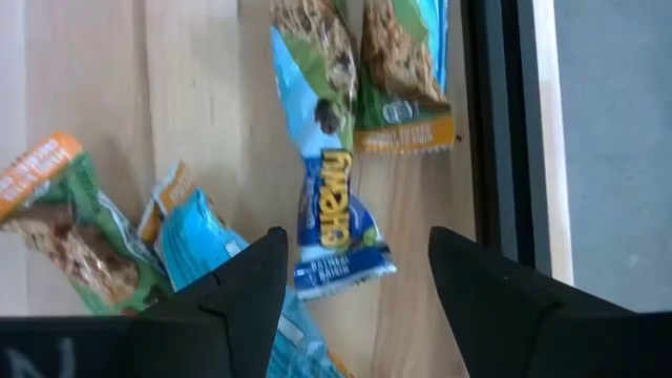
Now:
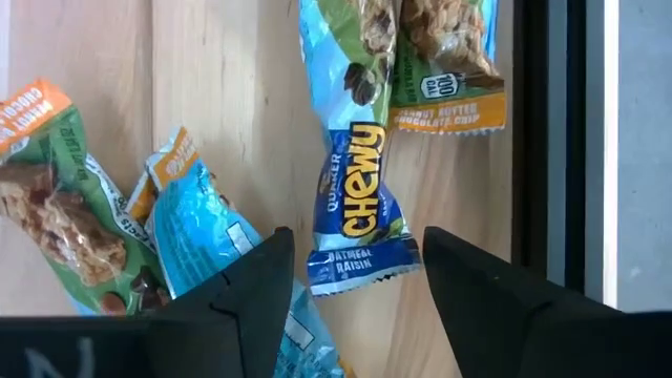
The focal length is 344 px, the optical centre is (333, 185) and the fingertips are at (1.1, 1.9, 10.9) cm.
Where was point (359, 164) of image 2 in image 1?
[330, 185]
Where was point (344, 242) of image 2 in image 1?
[323, 253]
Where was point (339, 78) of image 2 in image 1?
[310, 112]
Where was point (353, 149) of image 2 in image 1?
[324, 173]
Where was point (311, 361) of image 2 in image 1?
[303, 355]
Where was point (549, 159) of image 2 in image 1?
[498, 167]
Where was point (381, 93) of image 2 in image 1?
[346, 123]
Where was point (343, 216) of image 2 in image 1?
[320, 231]
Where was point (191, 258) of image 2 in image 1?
[194, 271]
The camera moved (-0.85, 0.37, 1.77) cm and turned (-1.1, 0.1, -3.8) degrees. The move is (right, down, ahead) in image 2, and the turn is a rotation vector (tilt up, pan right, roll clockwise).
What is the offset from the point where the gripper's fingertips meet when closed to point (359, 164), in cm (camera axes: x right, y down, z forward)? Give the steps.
Match in image 1: (330, 185)
Lens distortion: small
Without the rotation = (330, 185) rotated by (1.1, -0.1, 3.8) degrees = (330, 178)
Disparity in x = 330 - 359 = -29 px
Pixels from centre = 330 - 333 = -3 px
Depth = (focal length * move right - pixels from centre * move ahead) / disparity = (344 * (-0.85) - (-3) * 1.77) / (-29) = (-292.4 - (-5.31)) / (-29) = -287.09 / (-29) = 9.9 cm
Right of the camera = (x - centre x) * depth / focal length = (359 - 333) * 9.9 / 344 = 0.7 cm
Down from the camera = (y - centre y) * depth / focal length = (164 - 185) * 9.9 / 344 = -0.6 cm
Offset = (right, down, depth) - fingertips = (0.7, -0.6, 9.9) - (1.1, 1.9, 10.9) = (-0.4, -2.5, -1.0) cm
Would closing now pinch that exact spot? no
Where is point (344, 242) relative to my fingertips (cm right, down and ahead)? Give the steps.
Match in image 1: (323, 253)
Lens distortion: small
Without the rotation = (323, 253) rotated by (1.1, -0.1, 3.8) degrees = (318, 245)
Disparity in x = 318 - 344 = -26 px
Pixels from centre = 318 - 333 = -15 px
Depth = (focal length * move right - pixels from centre * move ahead) / disparity = (344 * (-0.85) - (-15) * 1.77) / (-26) = (-292.4 - (-26.55)) / (-26) = -265.85 / (-26) = 10.2 cm
Right of the camera = (x - centre x) * depth / focal length = (344 - 333) * 10.2 / 344 = 0.3 cm
Down from the camera = (y - centre y) * depth / focal length = (242 - 185) * 10.2 / 344 = 1.7 cm
Offset = (right, down, depth) - fingertips = (0.3, 1.7, 10.2) - (1.1, 1.9, 10.9) = (-0.8, -0.2, -0.7) cm
Would closing now pinch that exact spot? yes
